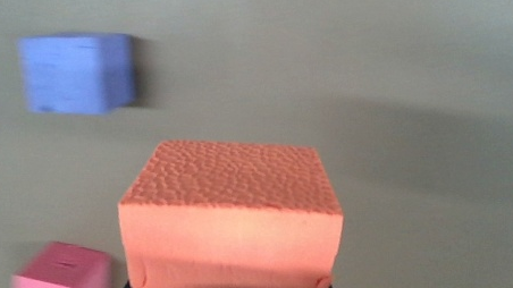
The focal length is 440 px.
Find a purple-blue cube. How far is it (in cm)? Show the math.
Pixel: (76, 74)
Edges: (22, 74), (135, 74)
Size in pixels = 135 − 22 = 113 px
True size ≈ 8.9 cm
Depth = focal length × true size ÷ size in pixels = 440 × 8.9 ÷ 113 = 34.7 cm
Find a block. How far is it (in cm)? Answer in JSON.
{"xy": [228, 261], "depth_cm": 11.5}
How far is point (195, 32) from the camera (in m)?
0.37
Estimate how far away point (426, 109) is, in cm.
36.7
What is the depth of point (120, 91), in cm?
36.6
